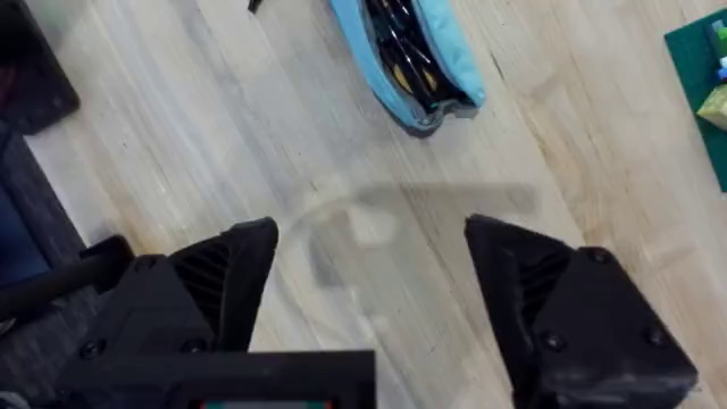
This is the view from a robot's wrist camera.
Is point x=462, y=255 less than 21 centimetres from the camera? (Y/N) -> N
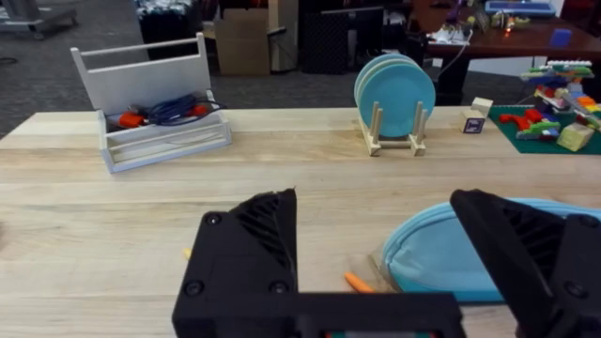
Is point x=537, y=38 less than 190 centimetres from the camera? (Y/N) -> Y
